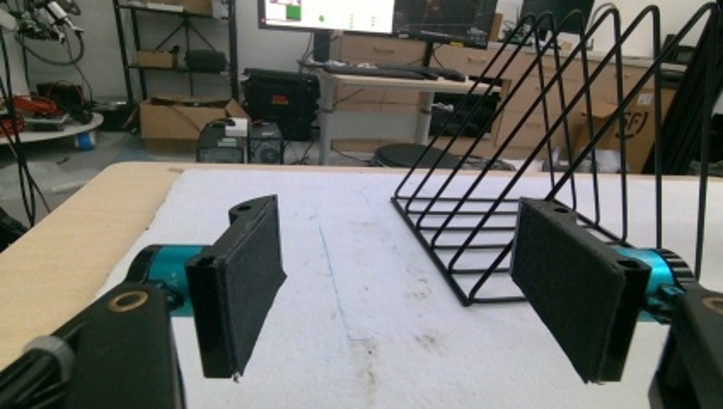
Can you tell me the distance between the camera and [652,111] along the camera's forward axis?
8.592ft

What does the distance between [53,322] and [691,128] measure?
176.5cm

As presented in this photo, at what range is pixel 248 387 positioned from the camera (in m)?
0.160

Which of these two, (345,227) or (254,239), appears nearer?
(254,239)

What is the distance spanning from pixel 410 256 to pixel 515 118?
292.4cm

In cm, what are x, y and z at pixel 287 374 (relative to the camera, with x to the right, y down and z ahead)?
(-3.3, 7.9, 16.9)

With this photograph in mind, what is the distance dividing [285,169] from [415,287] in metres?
0.254

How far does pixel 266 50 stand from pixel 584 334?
3142 millimetres

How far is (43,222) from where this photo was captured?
29.7 centimetres

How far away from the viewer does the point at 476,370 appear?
18.1 cm

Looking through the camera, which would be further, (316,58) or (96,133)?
(96,133)

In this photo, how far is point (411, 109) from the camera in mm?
2069

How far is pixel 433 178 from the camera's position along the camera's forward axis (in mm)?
441

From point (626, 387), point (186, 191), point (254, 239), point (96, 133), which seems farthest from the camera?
point (96, 133)

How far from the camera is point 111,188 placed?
0.368 metres

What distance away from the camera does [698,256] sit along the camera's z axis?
0.255m

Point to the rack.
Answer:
(548, 154)

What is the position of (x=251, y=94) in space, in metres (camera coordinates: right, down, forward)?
(-0.785, -0.782, 2.665)
